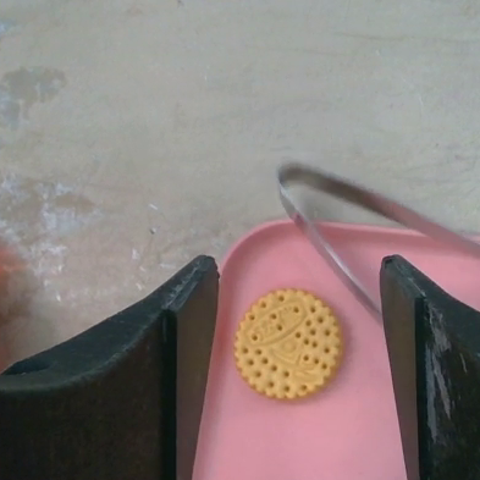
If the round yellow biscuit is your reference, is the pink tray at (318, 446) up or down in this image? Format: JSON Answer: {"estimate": "down"}
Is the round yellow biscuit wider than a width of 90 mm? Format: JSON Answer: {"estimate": false}
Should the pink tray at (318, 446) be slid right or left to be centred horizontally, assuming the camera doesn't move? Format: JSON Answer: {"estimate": "left"}
